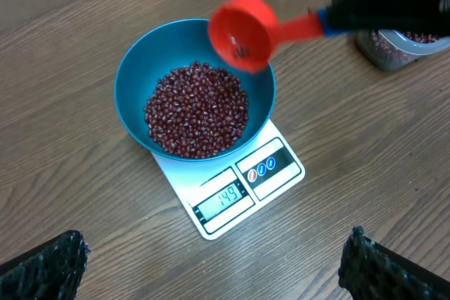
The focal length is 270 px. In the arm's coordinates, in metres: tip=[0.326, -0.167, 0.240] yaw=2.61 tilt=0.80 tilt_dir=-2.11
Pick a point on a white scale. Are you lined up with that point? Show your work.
White scale: at (225, 187)
Going straight down, the gripper lands at: (214, 248)
Offset right in the picture ≈ 0.013 m
Offset up in the picture ≈ 0.071 m
Picture right, in the arm's axes = (cos(yaw), sin(yaw)) = (cos(2.61), sin(2.61)) = (-0.862, 0.507)
Picture up, in the arm's axes = (-sin(yaw), cos(yaw)) = (-0.507, -0.862)
Move = offset right × picture right + offset up × picture up = 0.013 × (-0.862, 0.507) + 0.071 × (-0.507, -0.862) = (-0.047, -0.055) m
New position = tip + move = (0.326, -0.167) + (-0.047, -0.055) = (0.279, -0.222) m
Distance to move = √((-0.047)² + (-0.055)²) = 0.072 m
Lined up (within 0.02 m)? 0.072 ≥ 0.02, so no
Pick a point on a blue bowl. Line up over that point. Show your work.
Blue bowl: at (175, 45)
Going straight down, the gripper lands at: (214, 248)
Offset right in the picture ≈ -0.050 m
Offset up in the picture ≈ 0.231 m
Picture right, in the arm's axes = (cos(yaw), sin(yaw)) = (cos(2.61), sin(2.61)) = (-0.862, 0.507)
Picture up, in the arm's axes = (-sin(yaw), cos(yaw)) = (-0.507, -0.862)
Move = offset right × picture right + offset up × picture up = -0.050 × (-0.862, 0.507) + 0.231 × (-0.507, -0.862) = (-0.074, -0.224) m
New position = tip + move = (0.326, -0.167) + (-0.074, -0.224) = (0.252, -0.391) m
Distance to move = √((-0.074)² + (-0.224)²) = 0.236 m
Lined up already (within 0.02 m)? 0.236 ≥ 0.02, so no
